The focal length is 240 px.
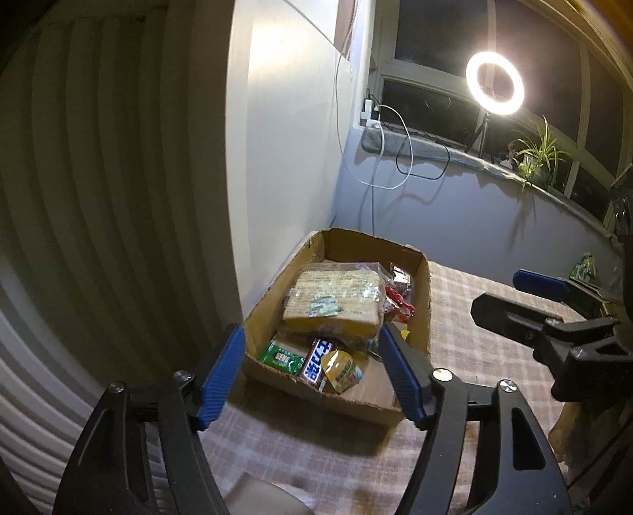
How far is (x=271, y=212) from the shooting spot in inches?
12.69

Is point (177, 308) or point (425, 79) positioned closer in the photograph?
point (177, 308)

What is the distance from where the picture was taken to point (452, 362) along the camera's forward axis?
257 mm

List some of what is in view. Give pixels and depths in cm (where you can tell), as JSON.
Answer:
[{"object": "wrapped bread loaf", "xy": [336, 300], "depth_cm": 25.7}, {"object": "ring light", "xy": [494, 82]}, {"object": "shallow cardboard box", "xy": [422, 300], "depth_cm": 28.1}, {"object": "ribbed radiator", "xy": [99, 197]}, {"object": "green packet", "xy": [585, 266]}, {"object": "plant", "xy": [533, 158]}]

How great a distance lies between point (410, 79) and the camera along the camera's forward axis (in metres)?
1.046

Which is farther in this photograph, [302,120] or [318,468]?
[302,120]

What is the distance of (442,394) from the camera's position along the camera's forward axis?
62 mm

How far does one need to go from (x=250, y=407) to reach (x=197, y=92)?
0.936ft

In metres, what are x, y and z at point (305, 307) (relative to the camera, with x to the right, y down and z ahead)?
(-0.007, 0.048, 0.260)

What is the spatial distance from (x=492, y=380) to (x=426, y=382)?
0.281m

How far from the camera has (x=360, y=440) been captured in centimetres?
18.2

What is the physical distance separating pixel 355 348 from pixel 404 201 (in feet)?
2.182

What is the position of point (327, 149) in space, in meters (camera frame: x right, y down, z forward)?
(0.037, -0.261, 0.519)

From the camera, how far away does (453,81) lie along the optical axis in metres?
0.947

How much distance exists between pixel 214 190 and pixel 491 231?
911 millimetres

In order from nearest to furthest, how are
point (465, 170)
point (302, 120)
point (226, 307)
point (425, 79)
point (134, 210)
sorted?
point (134, 210) < point (226, 307) < point (302, 120) < point (465, 170) < point (425, 79)

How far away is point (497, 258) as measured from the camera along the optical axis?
753 millimetres

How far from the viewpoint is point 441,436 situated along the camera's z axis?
4.6 cm
